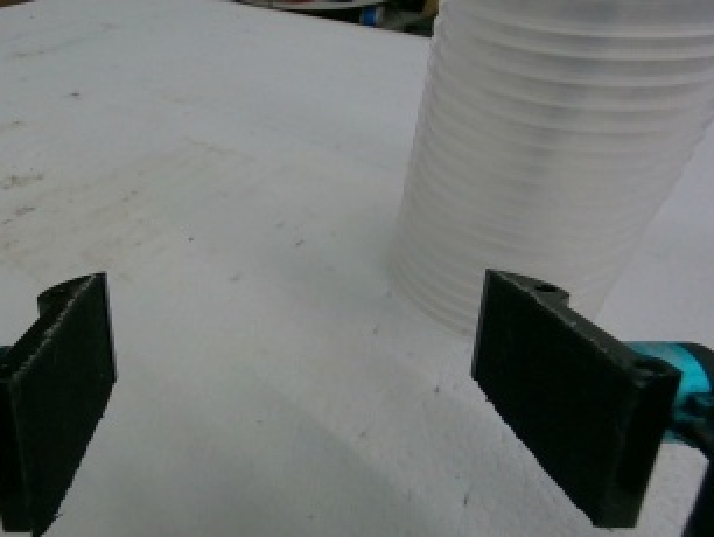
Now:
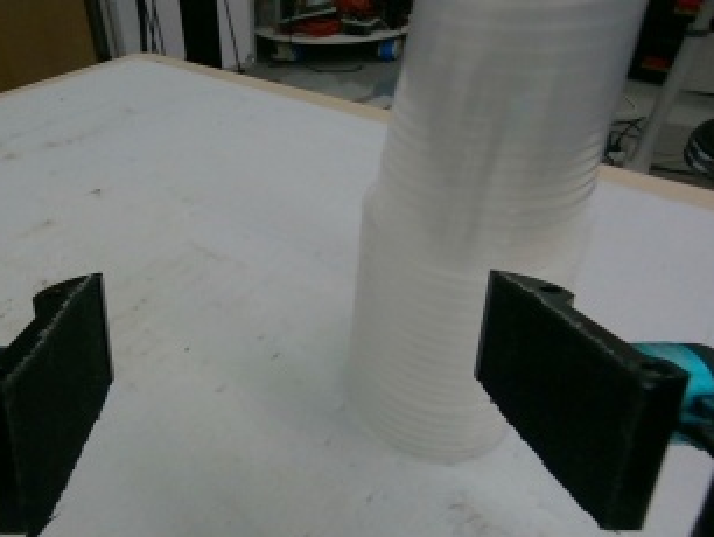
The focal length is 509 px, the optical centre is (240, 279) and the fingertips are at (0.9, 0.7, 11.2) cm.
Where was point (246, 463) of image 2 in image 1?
[276, 355]
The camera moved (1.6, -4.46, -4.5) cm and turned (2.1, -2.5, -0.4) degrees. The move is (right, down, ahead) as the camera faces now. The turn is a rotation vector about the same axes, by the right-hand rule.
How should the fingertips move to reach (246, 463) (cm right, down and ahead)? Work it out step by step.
Match in image 1: (276, 355)
Lens distortion: small
Corrected for the turn = (276, 355) rotated by (-2.1, 2.5, 0.4) degrees = (298, 375)
Shift in y = 375 - 463 = -88 px
Pixels from centre = 375 - 279 = 96 px
Depth = (focal length * move down - pixels from centre * move ahead) / shift = (509 * (-4.46) - 96 * (-4.5)) / (-88) = (-2270.14 - (-432)) / (-88) = -1838.14 / (-88) = 20.9 cm
Right of the camera = (x - centre x) * depth / focal length = (246 - 240) * 20.9 / 509 = 0.2 cm
Down from the camera = (y - centre y) * depth / focal length = (463 - 279) * 20.9 / 509 = 7.6 cm
Offset = (right, down, depth) - fingertips = (0.2, 7.6, 20.9) - (0.9, 0.7, 11.2) = (-0.7, 6.9, 9.7) cm
Is that point where the fingertips would close? no
